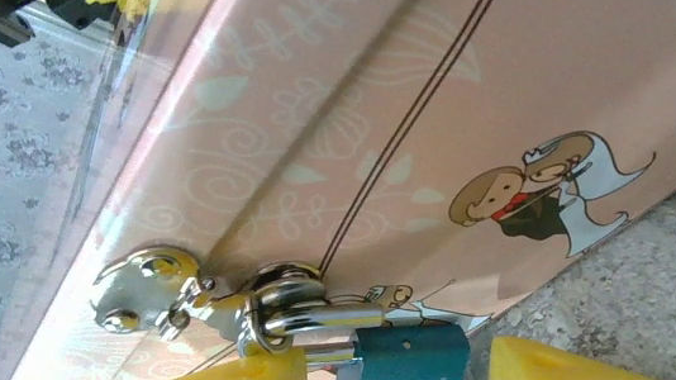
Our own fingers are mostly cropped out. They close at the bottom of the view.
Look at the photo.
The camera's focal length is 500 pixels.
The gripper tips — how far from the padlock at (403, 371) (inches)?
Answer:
~0.2 in
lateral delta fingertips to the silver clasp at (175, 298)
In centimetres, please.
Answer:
3.4 cm left
